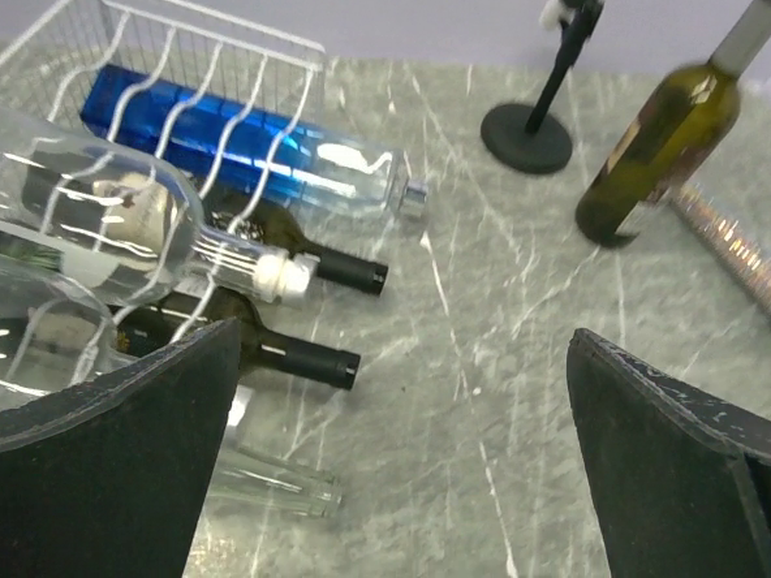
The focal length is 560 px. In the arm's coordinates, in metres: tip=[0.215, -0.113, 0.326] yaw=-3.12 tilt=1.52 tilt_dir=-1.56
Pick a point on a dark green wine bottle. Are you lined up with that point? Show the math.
Dark green wine bottle: at (275, 350)
Spot straight below the gripper: (304, 549)
Offset right in the picture ≈ -0.042 m
Offset up in the picture ≈ 0.121 m
Picture right, in the arm's axes = (cos(yaw), sin(yaw)) = (cos(-3.12), sin(-3.12)) = (-1.000, -0.022)
Picture up, in the arm's axes = (-sin(yaw), cos(yaw)) = (0.022, -1.000)
Move = offset right × picture right + offset up × picture up = -0.042 × (-1.000, -0.022) + 0.121 × (0.022, -1.000) = (0.045, -0.120) m
New position = tip + move = (0.215, -0.113) + (0.045, -0.120) = (0.260, -0.233) m
Distance to move = √(0.045² + (-0.120)²) = 0.128 m
Lined up (within 0.02 m)? 0.128 ≥ 0.02, so no
